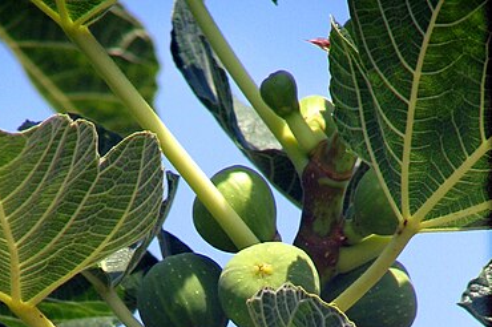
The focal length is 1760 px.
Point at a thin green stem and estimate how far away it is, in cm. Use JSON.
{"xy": [162, 134], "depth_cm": 69.3}
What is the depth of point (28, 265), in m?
0.665
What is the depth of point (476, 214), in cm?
69.3
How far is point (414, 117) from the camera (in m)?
0.672
